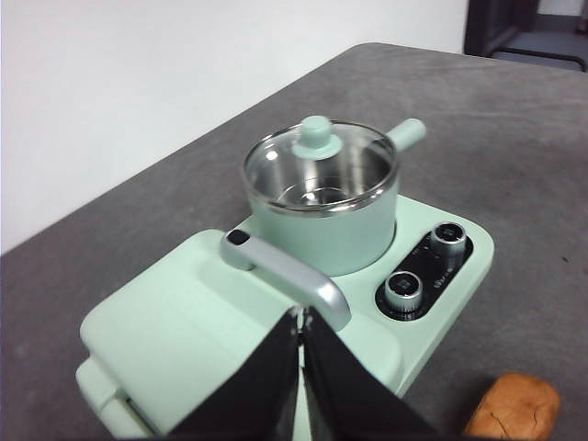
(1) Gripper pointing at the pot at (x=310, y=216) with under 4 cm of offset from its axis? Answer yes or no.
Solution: no
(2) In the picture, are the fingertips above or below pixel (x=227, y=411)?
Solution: above
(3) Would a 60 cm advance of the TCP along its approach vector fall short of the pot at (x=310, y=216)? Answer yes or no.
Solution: no
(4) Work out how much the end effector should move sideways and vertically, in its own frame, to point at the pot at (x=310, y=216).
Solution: 0.8 cm right, then 5.4 cm down
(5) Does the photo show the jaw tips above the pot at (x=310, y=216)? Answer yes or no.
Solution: no
